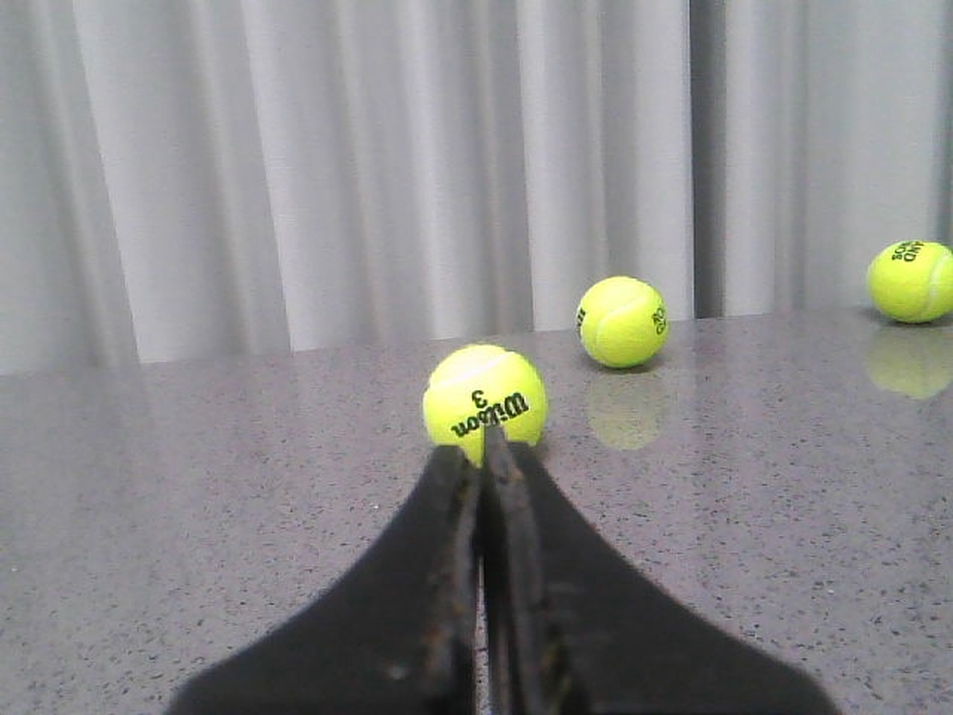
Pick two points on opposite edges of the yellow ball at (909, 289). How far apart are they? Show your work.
True size ≈ 6.2 cm
Edge pixels: (909, 242), (909, 322)
Size in pixels = 322 − 242 = 80 px
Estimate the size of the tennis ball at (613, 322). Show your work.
True size ≈ 6.2 cm
Edge pixels: (578, 329), (665, 314)
Size in pixels = √((665 − 578)² + (329 − 314)²) = 88 px
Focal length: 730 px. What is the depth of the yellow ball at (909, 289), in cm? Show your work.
Depth = focal length × true size / size in pixels = 730 × 6.2 / 80 = 56.6 cm
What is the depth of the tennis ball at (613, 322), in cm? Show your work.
Depth = focal length × true size / size in pixels = 730 × 6.2 / 88 = 51.4 cm
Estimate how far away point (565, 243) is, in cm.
65.4
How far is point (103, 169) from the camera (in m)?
0.630
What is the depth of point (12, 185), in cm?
65.1
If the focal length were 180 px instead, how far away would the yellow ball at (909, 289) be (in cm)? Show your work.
Depth = focal length × true size / size in pixels = 180 × 6.2 / 80 = 13.9 cm
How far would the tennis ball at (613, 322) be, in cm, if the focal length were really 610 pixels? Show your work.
Depth = focal length × true size / size in pixels = 610 × 6.2 / 88 = 43.0 cm
